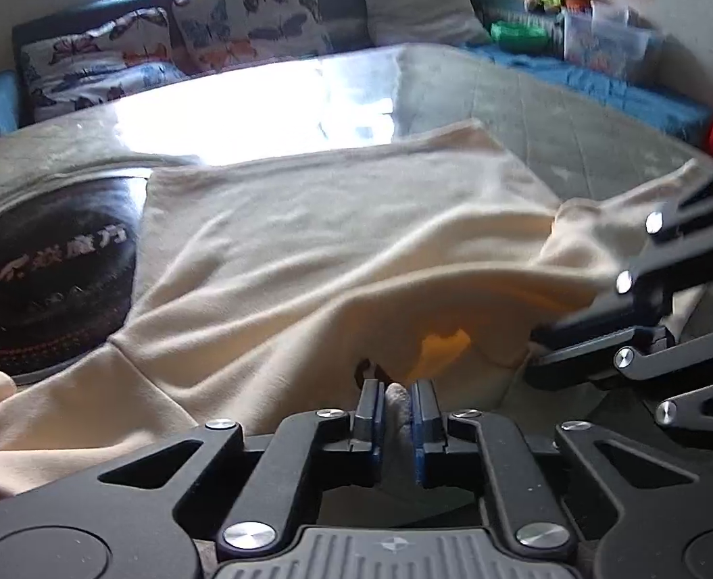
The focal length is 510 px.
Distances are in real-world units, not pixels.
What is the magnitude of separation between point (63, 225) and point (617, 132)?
1.744 feet

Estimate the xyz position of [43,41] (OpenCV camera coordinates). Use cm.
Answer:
(-120.5, -90.8, 144.8)

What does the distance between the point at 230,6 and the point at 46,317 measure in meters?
1.88

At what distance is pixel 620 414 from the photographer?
199mm

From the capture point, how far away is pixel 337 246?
292 millimetres

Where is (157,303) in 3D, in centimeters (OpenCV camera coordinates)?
(-10.6, 0.8, 25.4)

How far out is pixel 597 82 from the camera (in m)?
1.69

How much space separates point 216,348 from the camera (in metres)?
0.22

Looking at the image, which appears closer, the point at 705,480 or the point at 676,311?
the point at 705,480

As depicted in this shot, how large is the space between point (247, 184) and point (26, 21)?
1965 mm

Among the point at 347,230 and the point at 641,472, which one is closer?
the point at 641,472

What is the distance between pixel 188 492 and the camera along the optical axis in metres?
0.07

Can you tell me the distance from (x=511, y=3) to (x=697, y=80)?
1.04 m

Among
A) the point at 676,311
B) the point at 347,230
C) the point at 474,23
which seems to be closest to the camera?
the point at 676,311

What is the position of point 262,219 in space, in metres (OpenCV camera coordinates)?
(-0.061, -0.045, 0.319)

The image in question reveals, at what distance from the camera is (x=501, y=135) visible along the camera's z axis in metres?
0.44

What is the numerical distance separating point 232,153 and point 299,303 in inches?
8.87

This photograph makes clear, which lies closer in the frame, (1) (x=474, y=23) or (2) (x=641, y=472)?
(2) (x=641, y=472)

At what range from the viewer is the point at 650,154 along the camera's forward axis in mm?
423

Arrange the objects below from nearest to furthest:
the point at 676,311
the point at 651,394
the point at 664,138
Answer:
the point at 651,394
the point at 676,311
the point at 664,138

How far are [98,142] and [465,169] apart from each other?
1.203ft

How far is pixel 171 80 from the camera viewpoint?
157.7cm

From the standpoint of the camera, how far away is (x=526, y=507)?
0.07 metres
